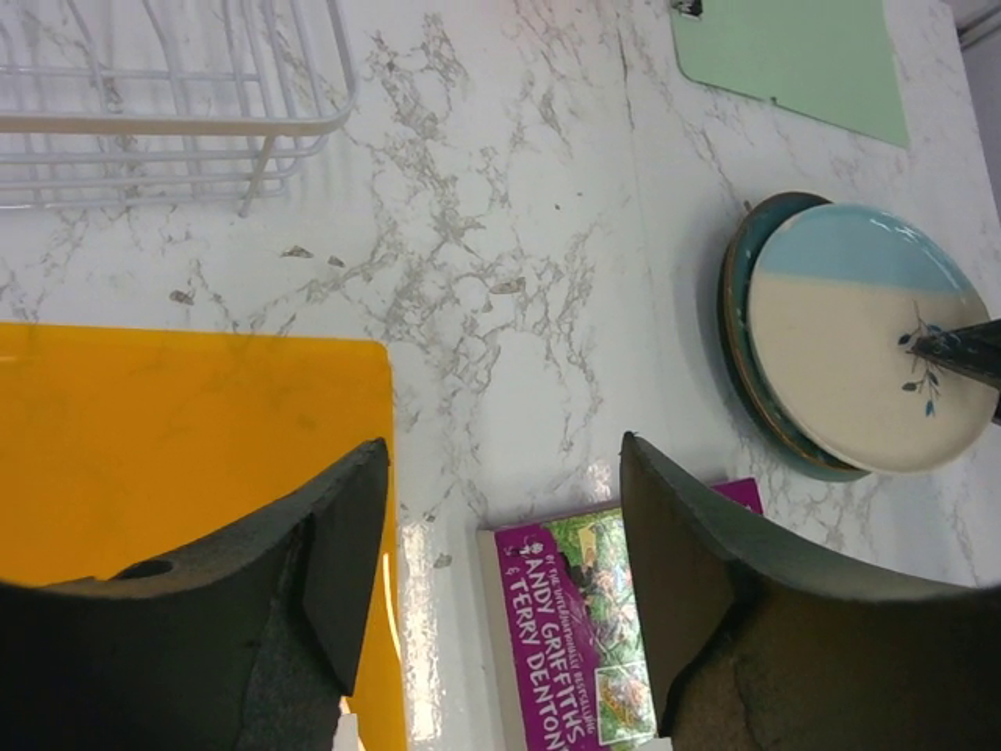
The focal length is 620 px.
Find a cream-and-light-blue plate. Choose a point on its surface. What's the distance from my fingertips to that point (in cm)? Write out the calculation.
Where the fingertips would meet: pixel (502, 454), depth ≈ 14.9 cm
Cream-and-light-blue plate: pixel (850, 282), depth ≈ 46.3 cm
Ahead = object depth - fingertip depth = 46.3 - 14.9 = 31.4 cm
Right of the fingertips ≈ 26.1 cm
Down from the fingertips ≈ -9.1 cm
Distance = √(ahead² + right² + down²) = √(31.4² + 26.1² + (-9.1)²) = 41.8 cm
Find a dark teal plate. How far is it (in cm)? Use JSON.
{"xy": [798, 449], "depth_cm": 41.5}
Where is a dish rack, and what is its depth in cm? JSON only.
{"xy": [136, 102], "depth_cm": 30.5}
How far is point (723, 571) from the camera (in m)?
0.074
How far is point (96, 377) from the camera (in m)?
0.275
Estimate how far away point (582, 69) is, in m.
0.443
